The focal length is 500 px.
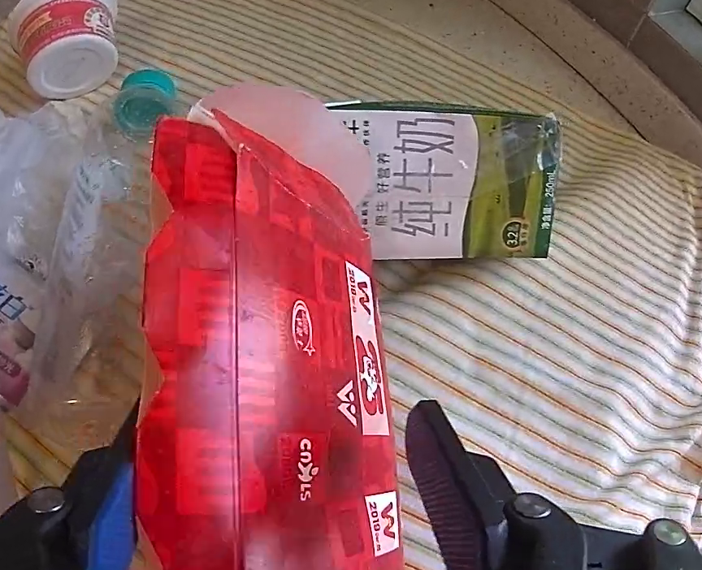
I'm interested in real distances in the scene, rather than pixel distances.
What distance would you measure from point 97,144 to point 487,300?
0.701 ft

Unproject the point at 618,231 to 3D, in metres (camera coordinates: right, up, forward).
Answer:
(0.161, 0.030, 0.267)

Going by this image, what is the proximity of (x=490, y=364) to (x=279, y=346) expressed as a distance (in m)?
0.13

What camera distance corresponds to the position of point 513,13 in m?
0.41

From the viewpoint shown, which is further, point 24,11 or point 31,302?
point 24,11

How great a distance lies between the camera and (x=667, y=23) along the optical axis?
317 millimetres

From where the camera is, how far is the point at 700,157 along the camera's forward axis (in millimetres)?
322

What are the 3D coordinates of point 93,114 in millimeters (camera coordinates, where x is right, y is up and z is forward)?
(-148, 100, 251)

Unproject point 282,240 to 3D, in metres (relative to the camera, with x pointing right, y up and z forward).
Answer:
(-0.017, 0.011, 0.124)

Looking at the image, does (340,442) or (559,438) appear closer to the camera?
(340,442)

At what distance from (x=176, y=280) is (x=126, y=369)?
4.39 inches

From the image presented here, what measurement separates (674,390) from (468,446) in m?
0.13

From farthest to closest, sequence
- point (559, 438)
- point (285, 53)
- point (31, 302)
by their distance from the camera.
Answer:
point (285, 53)
point (559, 438)
point (31, 302)

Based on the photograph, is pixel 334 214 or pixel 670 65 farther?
pixel 670 65

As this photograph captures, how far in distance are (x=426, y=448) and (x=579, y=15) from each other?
0.41m

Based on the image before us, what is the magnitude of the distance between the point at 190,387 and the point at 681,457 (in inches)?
9.30

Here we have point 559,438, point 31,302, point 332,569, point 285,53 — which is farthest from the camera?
point 285,53

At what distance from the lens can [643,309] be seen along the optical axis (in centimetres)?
24.2

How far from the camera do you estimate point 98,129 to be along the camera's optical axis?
9.41 inches

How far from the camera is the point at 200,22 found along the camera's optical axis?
310 mm

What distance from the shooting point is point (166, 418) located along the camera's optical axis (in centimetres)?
9.0

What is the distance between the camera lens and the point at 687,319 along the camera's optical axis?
0.24m

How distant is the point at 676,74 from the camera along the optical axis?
319 millimetres
